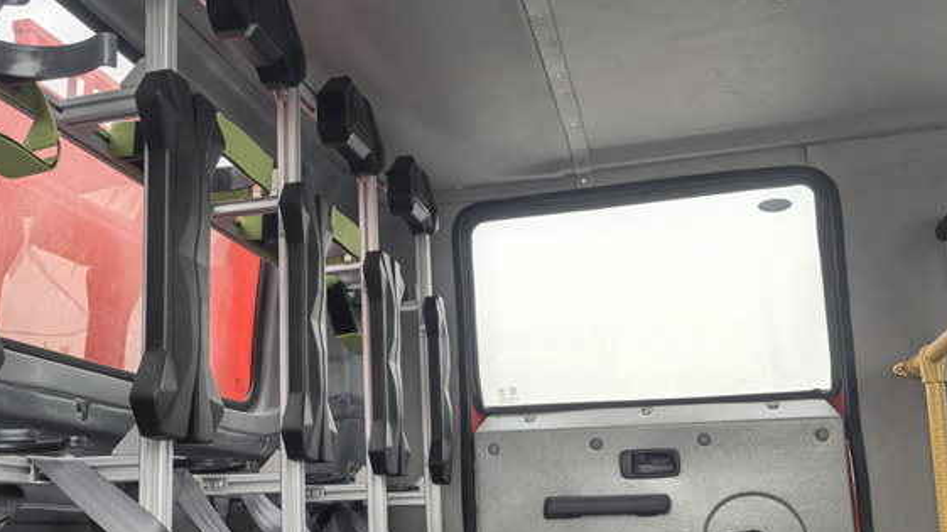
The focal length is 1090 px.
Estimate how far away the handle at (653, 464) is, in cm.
260.2
